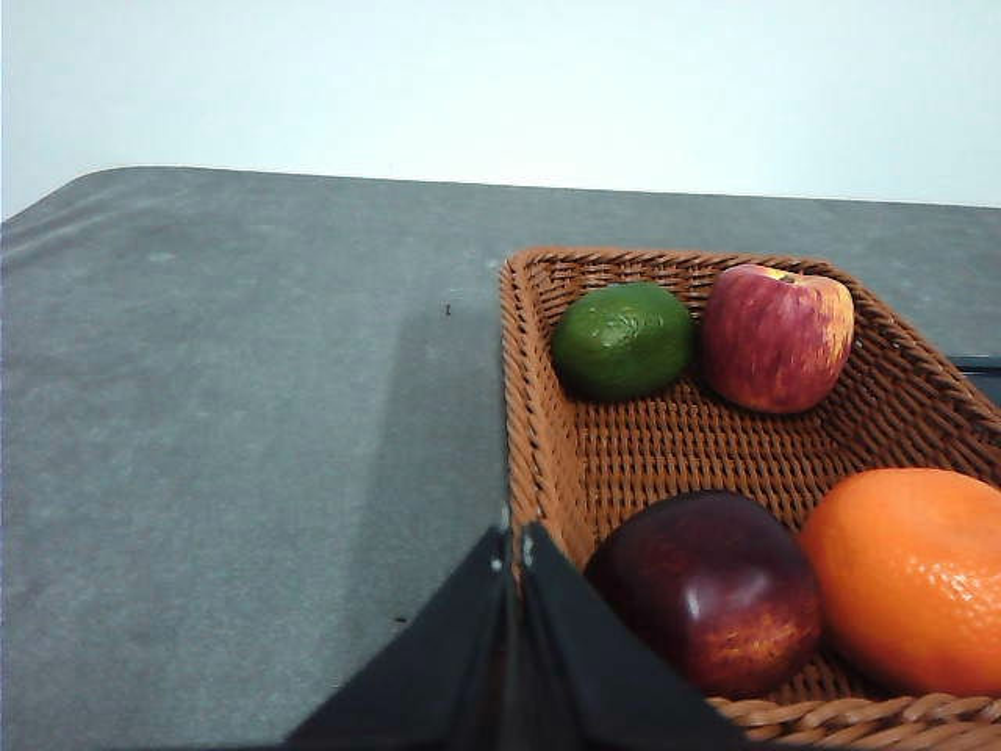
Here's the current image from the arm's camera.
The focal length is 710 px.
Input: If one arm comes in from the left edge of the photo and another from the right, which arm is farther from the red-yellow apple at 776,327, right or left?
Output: left
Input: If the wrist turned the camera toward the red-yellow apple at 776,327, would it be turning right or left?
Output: right
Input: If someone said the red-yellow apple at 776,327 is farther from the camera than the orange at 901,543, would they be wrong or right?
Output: right
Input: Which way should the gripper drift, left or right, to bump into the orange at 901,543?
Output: right
